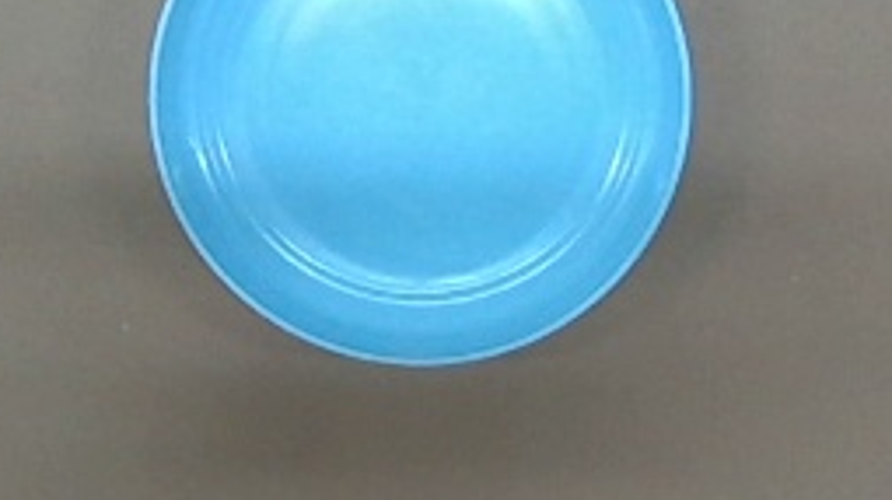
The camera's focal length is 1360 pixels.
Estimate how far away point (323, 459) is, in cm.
53.9
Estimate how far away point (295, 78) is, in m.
0.510
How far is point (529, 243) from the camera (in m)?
0.520
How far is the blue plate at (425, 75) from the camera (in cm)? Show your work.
Physical span ≈ 19.7 cm
Edge pixels: (152, 96), (690, 96)
Span in pixels = 690 - 152 = 538 px
Distance from the camera = focal length · physical span / span in pixels = 1360 · 19.7 / 538 = 49.8 cm
